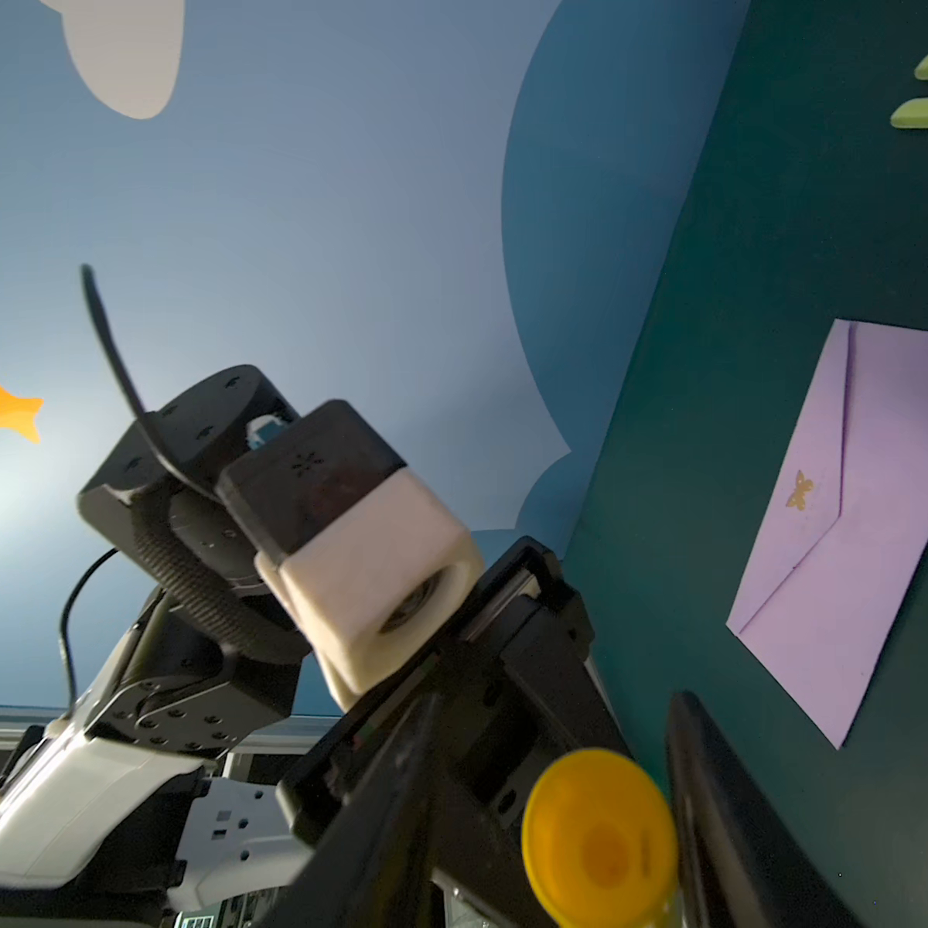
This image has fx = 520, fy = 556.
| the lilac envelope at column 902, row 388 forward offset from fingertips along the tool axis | 22.0 cm |
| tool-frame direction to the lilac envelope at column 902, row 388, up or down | down |
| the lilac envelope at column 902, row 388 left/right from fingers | 20.4 cm right |
